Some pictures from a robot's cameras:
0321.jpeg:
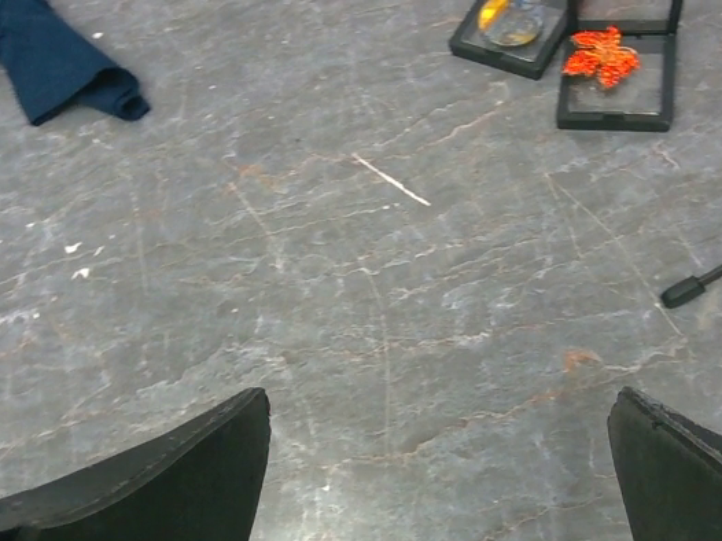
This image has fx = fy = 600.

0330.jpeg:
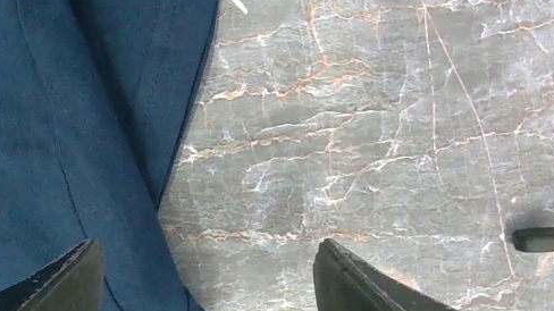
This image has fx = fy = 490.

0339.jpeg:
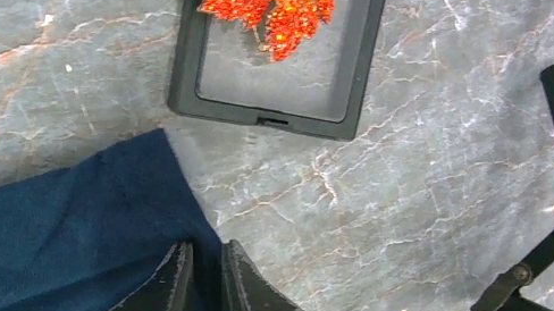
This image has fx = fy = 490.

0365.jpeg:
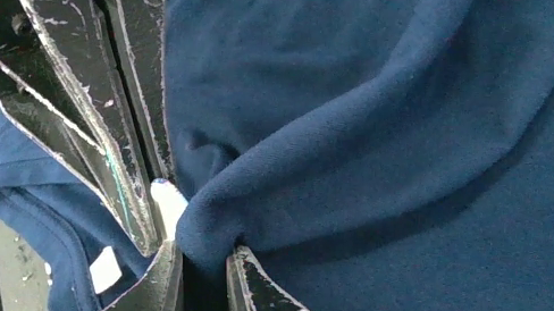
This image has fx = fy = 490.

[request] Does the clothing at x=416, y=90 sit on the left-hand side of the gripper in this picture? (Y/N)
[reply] N.
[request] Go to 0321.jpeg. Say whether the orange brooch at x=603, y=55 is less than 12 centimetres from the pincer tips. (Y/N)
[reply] N.
